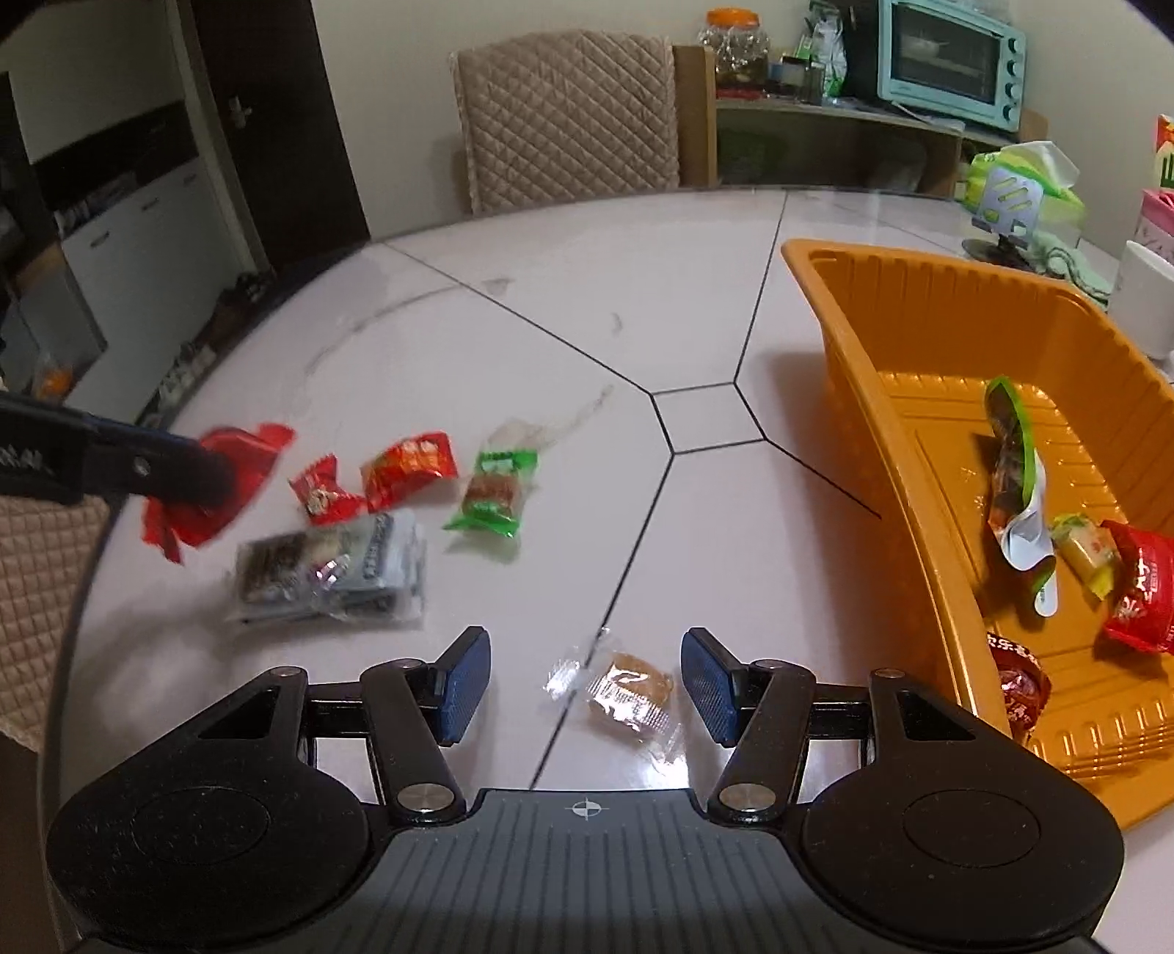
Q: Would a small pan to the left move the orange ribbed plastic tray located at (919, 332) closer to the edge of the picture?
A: yes
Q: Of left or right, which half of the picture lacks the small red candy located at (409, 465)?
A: right
